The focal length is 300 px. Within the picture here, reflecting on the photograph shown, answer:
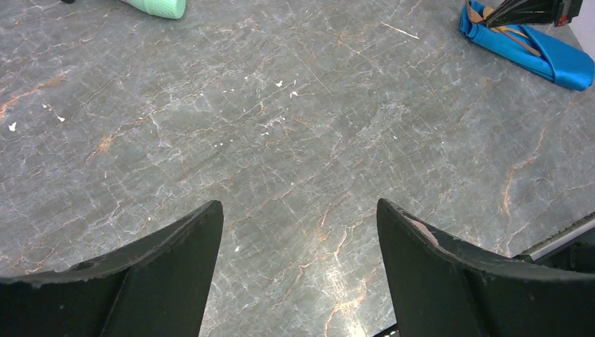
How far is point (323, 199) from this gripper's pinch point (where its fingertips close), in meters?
0.251

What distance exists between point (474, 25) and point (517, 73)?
12.1 cm

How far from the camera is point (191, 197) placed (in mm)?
363

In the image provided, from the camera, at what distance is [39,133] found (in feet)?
1.127

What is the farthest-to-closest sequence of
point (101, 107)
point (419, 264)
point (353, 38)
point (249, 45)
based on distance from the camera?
1. point (353, 38)
2. point (249, 45)
3. point (101, 107)
4. point (419, 264)

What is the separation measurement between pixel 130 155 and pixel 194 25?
19.9 centimetres

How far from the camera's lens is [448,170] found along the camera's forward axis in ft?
1.477

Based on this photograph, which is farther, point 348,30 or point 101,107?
point 348,30

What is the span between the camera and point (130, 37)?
393mm

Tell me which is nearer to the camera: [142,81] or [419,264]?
[419,264]

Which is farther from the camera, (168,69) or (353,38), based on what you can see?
(353,38)

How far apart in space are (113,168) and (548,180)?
635 mm

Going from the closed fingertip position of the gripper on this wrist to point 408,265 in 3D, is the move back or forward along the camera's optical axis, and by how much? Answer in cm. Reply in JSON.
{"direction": "back", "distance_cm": 4.4}

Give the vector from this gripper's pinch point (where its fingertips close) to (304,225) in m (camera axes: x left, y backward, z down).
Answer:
(-0.004, -0.236, 0.052)

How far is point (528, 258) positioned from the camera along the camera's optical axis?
44.4 centimetres

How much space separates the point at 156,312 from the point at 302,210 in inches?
12.22

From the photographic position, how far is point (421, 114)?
463 mm

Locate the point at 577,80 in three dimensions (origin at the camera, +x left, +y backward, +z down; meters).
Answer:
(-0.479, -0.523, -0.155)

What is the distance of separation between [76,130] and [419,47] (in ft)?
1.646

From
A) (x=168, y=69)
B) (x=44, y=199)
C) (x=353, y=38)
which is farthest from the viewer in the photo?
(x=353, y=38)

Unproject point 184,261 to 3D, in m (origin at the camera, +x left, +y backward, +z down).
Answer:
(0.039, -0.099, 0.030)

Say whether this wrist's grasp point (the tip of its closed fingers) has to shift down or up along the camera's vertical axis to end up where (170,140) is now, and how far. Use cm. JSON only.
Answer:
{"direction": "up", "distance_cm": 5.4}

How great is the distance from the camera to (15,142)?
336mm

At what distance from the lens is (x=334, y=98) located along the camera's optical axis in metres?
0.437

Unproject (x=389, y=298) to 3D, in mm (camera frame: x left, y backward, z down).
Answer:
(-112, -386, 165)

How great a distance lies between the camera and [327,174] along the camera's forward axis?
407mm

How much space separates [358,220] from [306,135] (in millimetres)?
132
